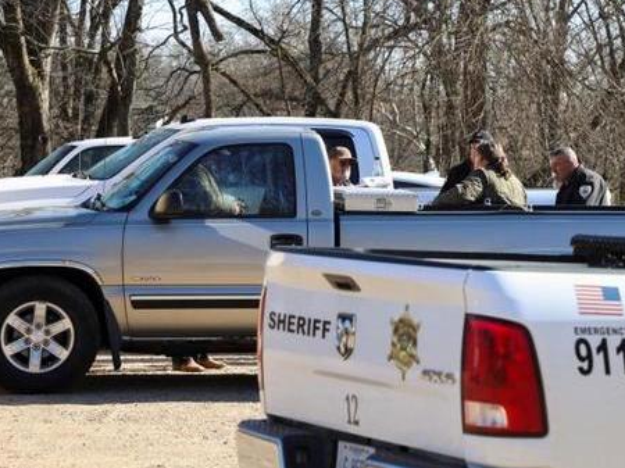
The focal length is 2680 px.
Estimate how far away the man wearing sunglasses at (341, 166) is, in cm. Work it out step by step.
Edges: (340, 145), (343, 186)
Actual size ≈ 34.6 cm
Size in the image = √((343 − 340)² + (186 − 145)²) = 41 px
Distance from the camera = focal length × actual size / size in the image = 2680 × 34.6 / 41 = 2261.7 cm
